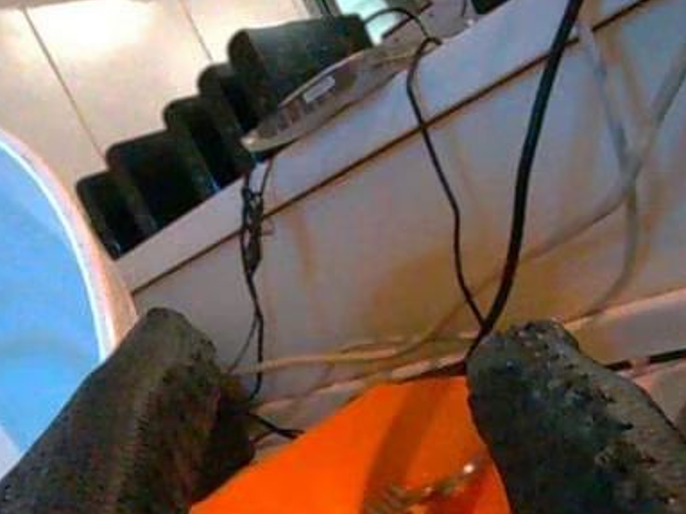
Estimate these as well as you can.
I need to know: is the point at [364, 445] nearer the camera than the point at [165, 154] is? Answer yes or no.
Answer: Yes.
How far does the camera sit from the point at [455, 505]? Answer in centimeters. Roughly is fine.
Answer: Roughly 32 cm.
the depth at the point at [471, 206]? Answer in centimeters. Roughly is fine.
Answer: Roughly 48 cm.
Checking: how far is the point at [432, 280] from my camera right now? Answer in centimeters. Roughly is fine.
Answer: Roughly 52 cm.
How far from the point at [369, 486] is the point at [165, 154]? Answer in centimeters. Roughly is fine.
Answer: Roughly 47 cm.
